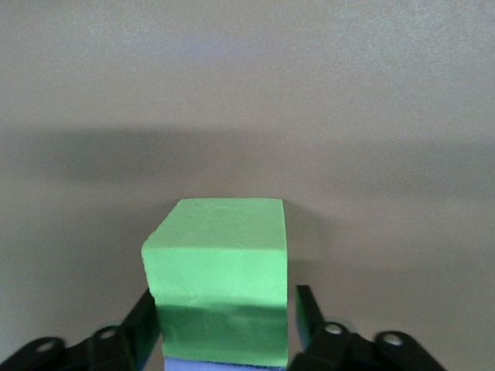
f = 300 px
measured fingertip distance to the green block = 44 mm
